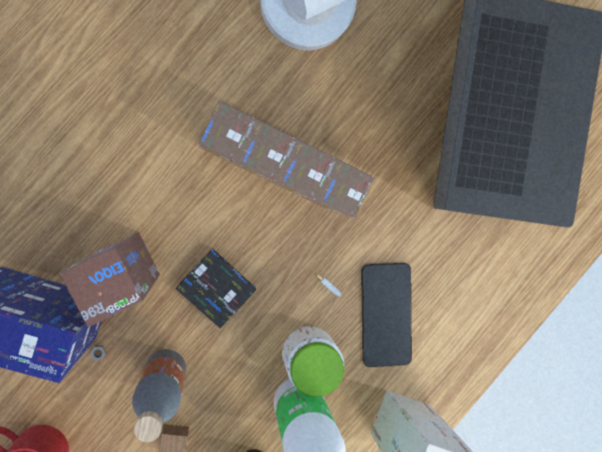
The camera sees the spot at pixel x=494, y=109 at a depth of 96.7 cm.
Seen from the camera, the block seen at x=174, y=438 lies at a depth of 91.9 cm.
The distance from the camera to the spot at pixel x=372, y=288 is 96.9 cm.
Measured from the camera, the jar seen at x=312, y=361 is 87.2 cm away.
